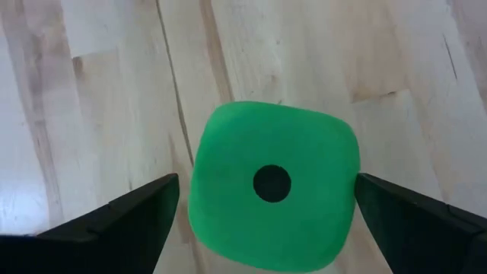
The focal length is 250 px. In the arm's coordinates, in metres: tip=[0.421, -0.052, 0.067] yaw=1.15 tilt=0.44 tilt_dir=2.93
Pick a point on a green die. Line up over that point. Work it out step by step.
Green die: at (278, 163)
Where the gripper would land: (268, 182)
Error right in the picture: about 0.004 m
Error up in the picture: about 0.007 m
Picture right, in the arm's axes = (cos(yaw), sin(yaw)) = (cos(1.15), sin(1.15)) = (0.408, 0.913)
Picture up, in the arm's axes = (-sin(yaw), cos(yaw)) = (-0.913, 0.408)
Move = error right * picture right + error up * picture up = 0.004 * (0.408, 0.913) + 0.007 * (-0.913, 0.408) = (-0.005, 0.007) m
New position = tip + move = (0.421, -0.052) + (-0.005, 0.007) = (0.416, -0.045) m
Length of the move = sqrt((-0.005)^2 + 0.007^2) = 0.009 m
Lined up to begin with (within 0.02 m)? 0.009 < 0.02, so yes
